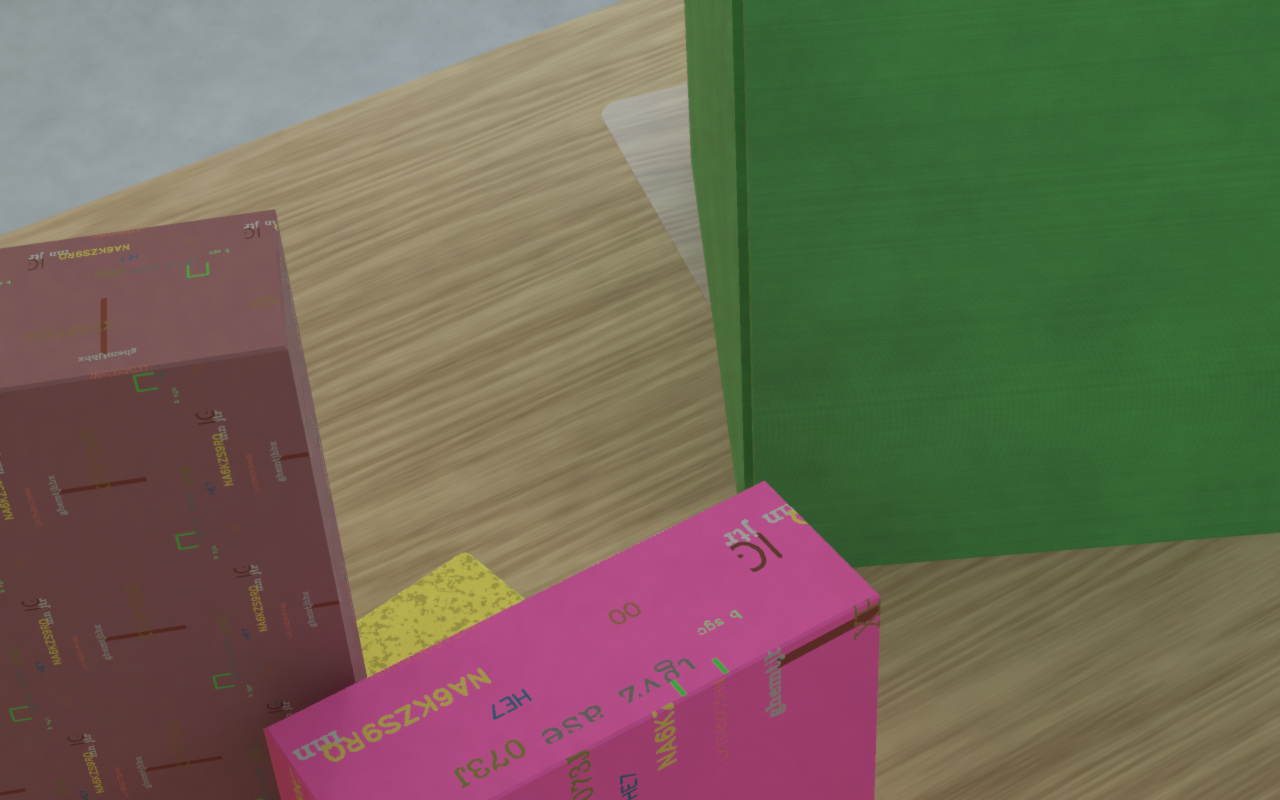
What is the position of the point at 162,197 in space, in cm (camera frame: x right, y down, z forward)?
(-23.2, -9.8, 111.2)

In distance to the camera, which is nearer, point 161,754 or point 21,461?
point 21,461

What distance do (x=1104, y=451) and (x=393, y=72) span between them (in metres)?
1.55

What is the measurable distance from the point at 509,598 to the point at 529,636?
23.9cm

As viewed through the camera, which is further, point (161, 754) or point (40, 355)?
point (161, 754)

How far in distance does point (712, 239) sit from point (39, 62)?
1.56m

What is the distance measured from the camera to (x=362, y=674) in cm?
68.1

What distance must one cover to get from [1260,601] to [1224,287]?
13.7 centimetres

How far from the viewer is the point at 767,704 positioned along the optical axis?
63.1 cm

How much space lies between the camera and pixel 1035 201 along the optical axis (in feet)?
2.59

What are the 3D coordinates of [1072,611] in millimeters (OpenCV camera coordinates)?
(167, 82, 885)

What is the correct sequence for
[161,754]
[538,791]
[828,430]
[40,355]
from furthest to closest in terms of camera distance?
[828,430] > [161,754] > [538,791] > [40,355]

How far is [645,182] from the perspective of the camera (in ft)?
3.62

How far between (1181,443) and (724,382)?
0.20 metres

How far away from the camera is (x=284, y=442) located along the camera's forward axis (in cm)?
56.7

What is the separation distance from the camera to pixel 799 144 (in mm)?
768

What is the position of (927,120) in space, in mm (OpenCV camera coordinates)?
(96, -93, 764)

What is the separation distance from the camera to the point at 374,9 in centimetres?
240.8

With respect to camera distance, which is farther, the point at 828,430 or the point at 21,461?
the point at 828,430

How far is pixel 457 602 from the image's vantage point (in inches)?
34.01

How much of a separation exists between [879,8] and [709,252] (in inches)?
11.14

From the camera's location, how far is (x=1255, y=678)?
85.6 cm

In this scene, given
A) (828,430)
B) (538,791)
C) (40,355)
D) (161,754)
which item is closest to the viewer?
(40,355)
